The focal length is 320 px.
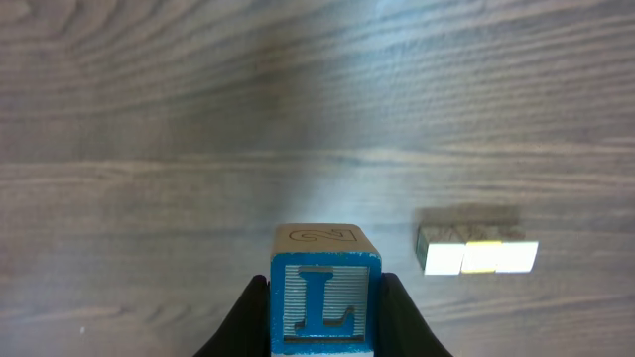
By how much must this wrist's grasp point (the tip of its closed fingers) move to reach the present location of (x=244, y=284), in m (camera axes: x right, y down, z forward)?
(-0.073, 0.071, 0.226)

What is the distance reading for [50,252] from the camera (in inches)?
12.21

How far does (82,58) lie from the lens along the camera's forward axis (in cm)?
24.1

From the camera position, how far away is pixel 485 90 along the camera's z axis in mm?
246

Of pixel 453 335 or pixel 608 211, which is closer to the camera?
pixel 608 211

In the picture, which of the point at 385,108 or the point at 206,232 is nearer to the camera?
the point at 385,108

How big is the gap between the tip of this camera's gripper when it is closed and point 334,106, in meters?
0.182

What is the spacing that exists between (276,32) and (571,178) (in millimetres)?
271

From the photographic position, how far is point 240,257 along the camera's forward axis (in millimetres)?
309

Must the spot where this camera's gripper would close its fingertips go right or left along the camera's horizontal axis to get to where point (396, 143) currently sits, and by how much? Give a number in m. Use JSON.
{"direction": "right", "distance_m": 0.065}

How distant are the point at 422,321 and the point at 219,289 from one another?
295 millimetres

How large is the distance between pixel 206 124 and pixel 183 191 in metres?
0.067

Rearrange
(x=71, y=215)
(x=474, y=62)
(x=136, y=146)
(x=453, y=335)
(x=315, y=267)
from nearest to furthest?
(x=315, y=267) < (x=474, y=62) < (x=136, y=146) < (x=71, y=215) < (x=453, y=335)

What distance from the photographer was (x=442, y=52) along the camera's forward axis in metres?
0.236

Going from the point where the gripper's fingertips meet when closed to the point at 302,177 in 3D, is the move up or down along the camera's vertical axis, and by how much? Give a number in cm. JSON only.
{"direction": "up", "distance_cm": 3.6}

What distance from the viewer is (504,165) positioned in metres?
0.269

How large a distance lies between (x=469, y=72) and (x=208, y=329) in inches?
13.81

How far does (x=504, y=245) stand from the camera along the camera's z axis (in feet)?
0.865

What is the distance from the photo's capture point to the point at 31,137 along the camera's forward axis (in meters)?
0.266

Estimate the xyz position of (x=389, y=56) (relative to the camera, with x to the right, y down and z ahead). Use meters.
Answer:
(0.052, -0.091, 0.238)

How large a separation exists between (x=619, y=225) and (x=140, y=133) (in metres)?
0.428

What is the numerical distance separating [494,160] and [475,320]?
179 mm

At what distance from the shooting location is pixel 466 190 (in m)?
0.278

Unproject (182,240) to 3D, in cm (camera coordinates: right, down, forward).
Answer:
(-12.8, 5.7, 30.2)

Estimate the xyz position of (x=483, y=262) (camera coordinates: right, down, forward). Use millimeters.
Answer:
(140, 70, 271)

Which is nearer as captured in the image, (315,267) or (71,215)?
(315,267)

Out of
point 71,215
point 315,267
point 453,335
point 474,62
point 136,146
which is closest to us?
point 315,267
